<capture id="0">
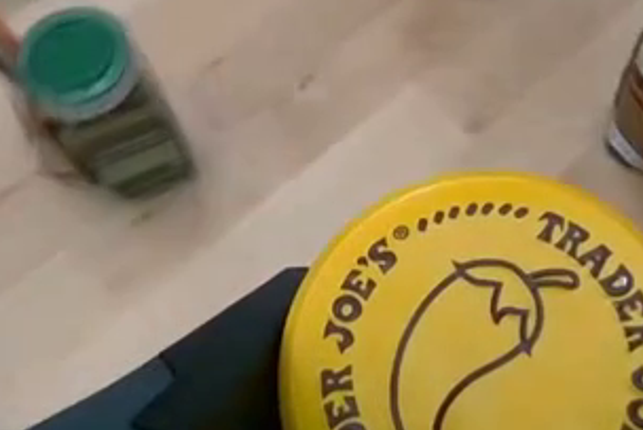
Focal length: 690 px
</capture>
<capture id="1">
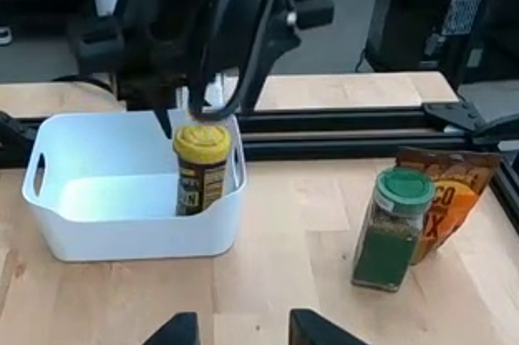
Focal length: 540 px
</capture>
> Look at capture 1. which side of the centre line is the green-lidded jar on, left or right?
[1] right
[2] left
1
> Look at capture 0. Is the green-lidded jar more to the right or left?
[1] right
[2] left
2
